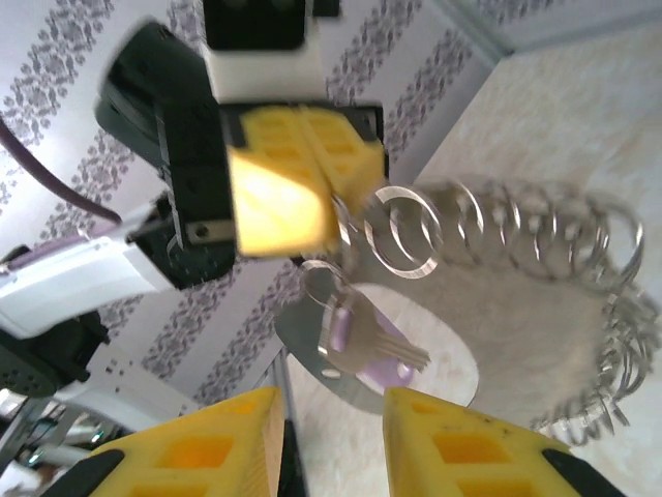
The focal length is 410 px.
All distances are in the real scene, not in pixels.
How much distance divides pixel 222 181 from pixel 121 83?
99mm

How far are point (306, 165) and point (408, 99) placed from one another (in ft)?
2.374

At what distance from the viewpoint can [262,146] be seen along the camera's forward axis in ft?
0.425

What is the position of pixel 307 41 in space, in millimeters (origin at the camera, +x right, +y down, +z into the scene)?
(-10, -87, 168)

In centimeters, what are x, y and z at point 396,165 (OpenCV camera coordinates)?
(13.0, -17.4, 81.1)

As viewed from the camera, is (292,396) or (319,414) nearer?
(319,414)

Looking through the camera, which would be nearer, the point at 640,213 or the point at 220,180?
the point at 220,180

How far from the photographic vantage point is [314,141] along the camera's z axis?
0.447 ft

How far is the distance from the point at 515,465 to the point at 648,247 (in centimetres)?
36.1

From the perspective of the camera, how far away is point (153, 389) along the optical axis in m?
0.477

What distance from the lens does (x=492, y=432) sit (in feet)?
0.227

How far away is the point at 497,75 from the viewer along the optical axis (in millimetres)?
719

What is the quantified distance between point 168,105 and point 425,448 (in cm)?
15.5

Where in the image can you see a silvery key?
[389, 347]

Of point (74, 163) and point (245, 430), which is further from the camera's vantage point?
point (74, 163)

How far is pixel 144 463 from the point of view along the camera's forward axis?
0.061 m

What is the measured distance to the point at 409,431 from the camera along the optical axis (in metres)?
0.070

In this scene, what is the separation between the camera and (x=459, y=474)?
0.058 metres
